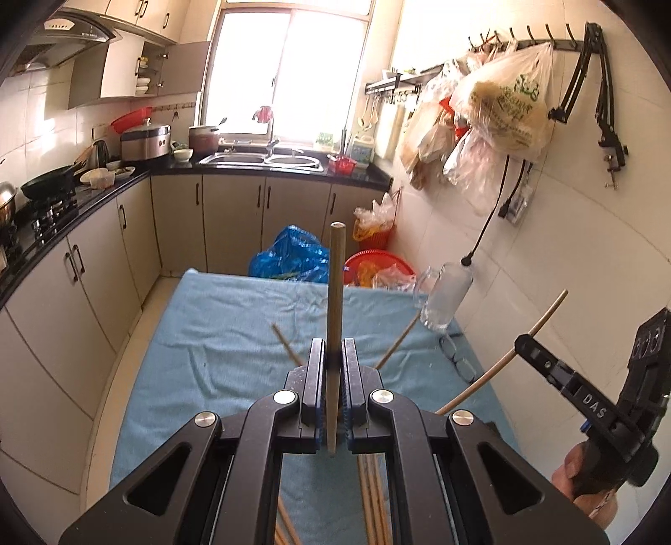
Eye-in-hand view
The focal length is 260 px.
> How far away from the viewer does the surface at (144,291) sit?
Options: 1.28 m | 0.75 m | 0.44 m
1.28 m
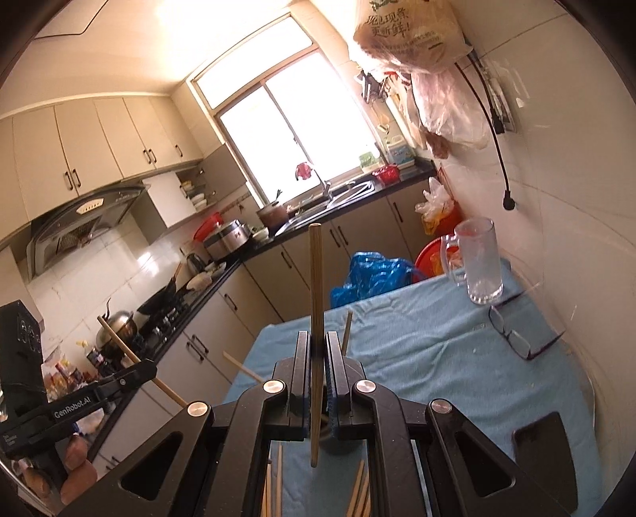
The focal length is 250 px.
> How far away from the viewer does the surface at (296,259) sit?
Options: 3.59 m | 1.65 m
1.65 m
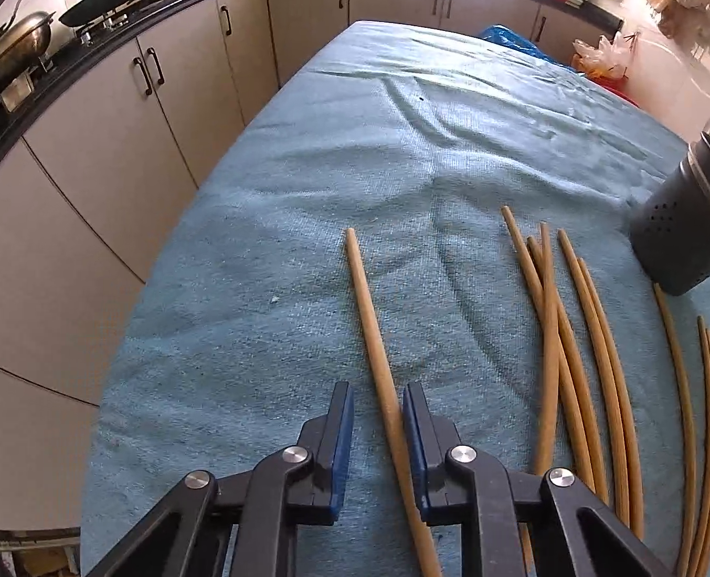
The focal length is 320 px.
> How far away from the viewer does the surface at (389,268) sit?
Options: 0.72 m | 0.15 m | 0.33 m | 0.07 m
0.15 m
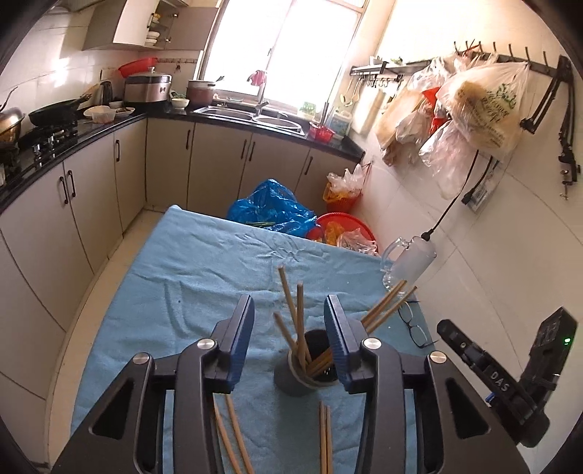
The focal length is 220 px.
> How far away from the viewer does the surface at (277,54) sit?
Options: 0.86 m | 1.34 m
1.34 m
